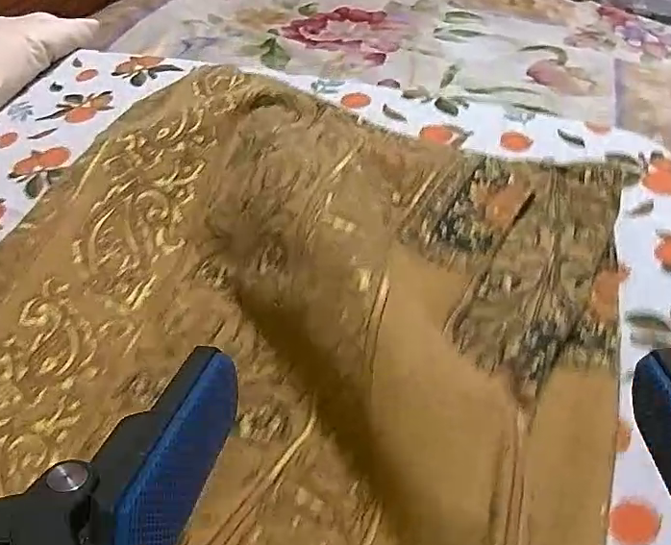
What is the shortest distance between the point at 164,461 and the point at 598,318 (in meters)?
0.206

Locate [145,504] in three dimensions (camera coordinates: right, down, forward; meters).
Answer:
(-0.029, 0.034, 0.083)

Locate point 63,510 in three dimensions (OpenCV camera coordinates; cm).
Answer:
(-3.9, 3.4, 7.5)

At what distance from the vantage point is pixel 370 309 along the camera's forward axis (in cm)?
21.3

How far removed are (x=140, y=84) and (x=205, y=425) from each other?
40.7 cm

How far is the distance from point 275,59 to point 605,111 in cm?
55.9

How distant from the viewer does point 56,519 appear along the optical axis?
73 millimetres

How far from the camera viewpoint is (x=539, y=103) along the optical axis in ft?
2.923

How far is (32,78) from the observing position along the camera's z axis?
1.552 feet

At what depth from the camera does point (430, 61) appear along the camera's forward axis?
99.9cm

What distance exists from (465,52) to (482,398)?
0.947 m

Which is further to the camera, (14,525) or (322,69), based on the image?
(322,69)

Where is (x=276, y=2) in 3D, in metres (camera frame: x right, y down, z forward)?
(-0.141, -0.568, 1.222)

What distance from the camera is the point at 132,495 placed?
80mm

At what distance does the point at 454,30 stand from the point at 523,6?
0.254 m

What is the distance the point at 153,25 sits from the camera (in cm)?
115.3

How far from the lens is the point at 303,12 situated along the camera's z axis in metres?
1.173

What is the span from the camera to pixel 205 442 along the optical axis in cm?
10.6

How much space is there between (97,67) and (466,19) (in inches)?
34.82
